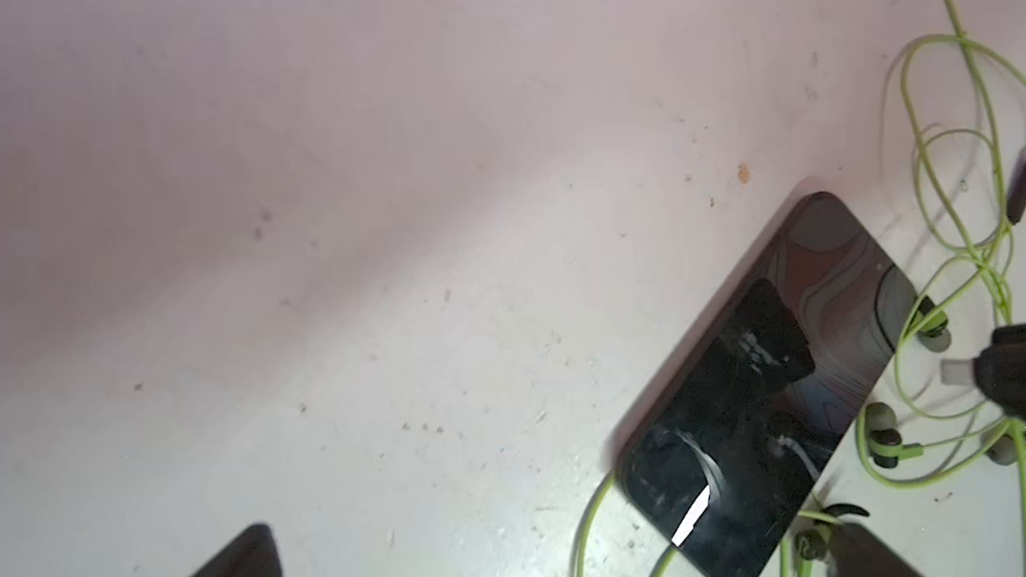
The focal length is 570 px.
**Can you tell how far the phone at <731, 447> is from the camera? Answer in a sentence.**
The phone at <731, 447> is at a depth of 221 mm.

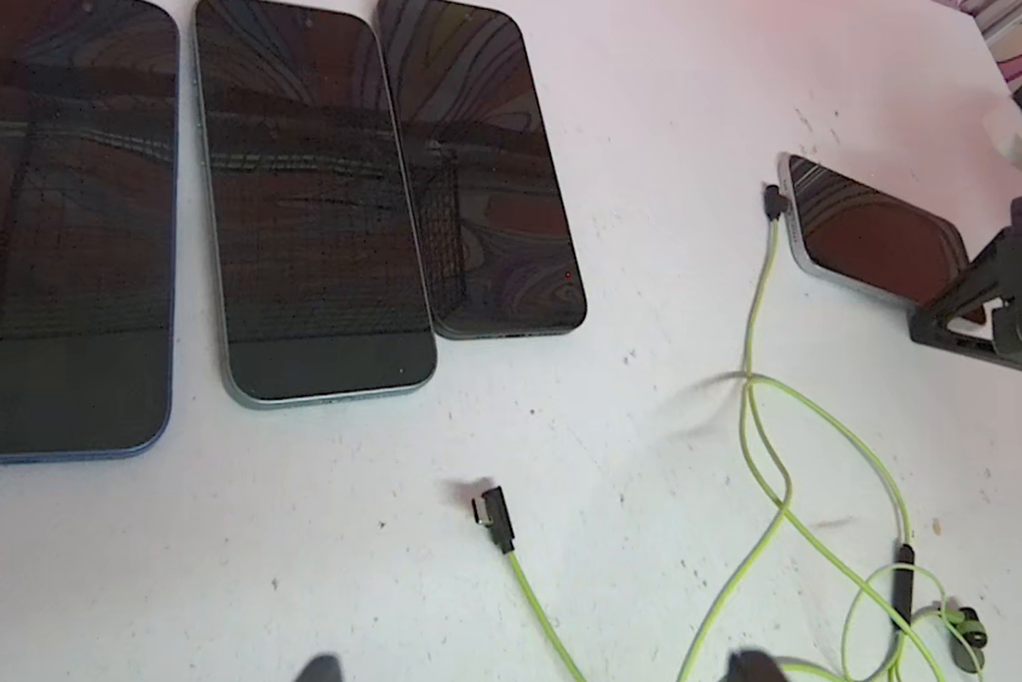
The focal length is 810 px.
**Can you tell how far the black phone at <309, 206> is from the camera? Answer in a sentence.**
The black phone at <309, 206> is at a depth of 286 mm.

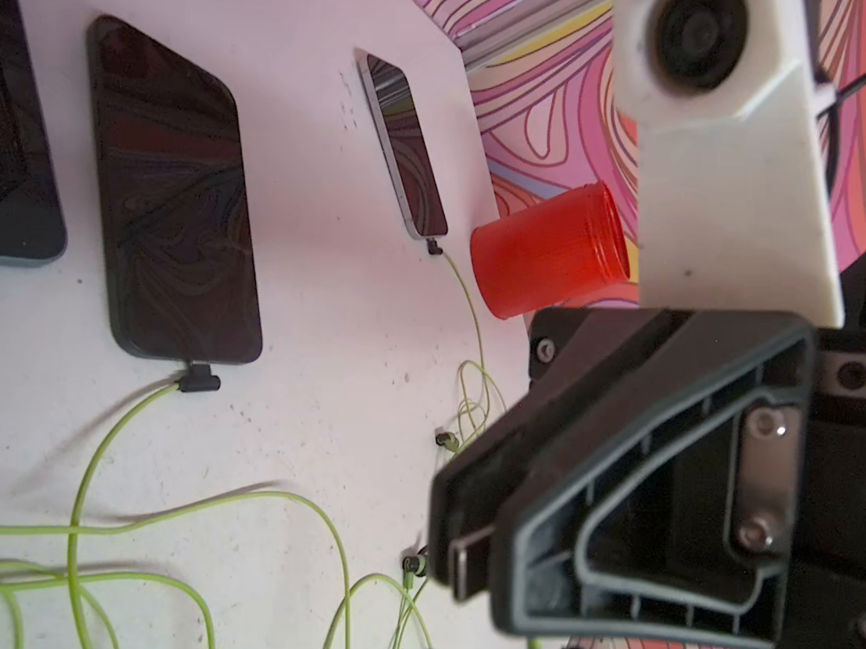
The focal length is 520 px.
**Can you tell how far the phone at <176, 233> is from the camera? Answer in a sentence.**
The phone at <176, 233> is at a depth of 247 mm.

